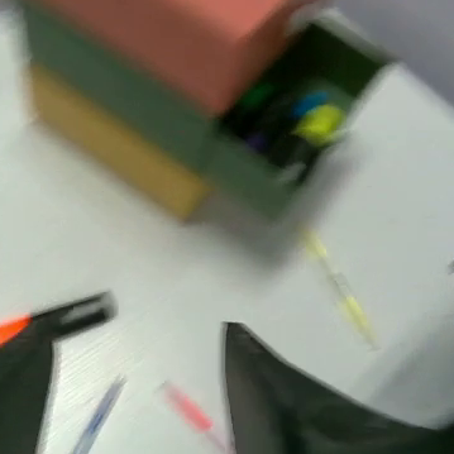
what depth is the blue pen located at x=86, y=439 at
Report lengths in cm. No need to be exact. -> around 40 centimeters
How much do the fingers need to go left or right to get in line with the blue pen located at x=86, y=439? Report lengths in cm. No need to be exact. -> left 5 centimeters
